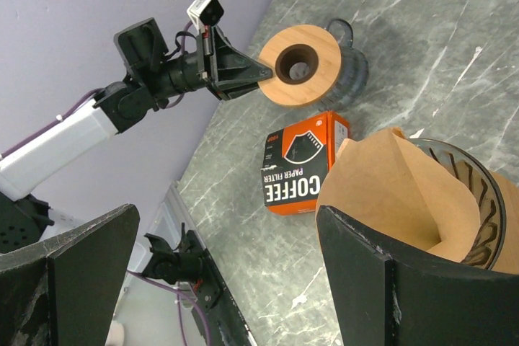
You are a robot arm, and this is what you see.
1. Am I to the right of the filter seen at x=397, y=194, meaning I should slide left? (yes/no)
no
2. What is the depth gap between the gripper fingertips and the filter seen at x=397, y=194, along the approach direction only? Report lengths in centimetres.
6
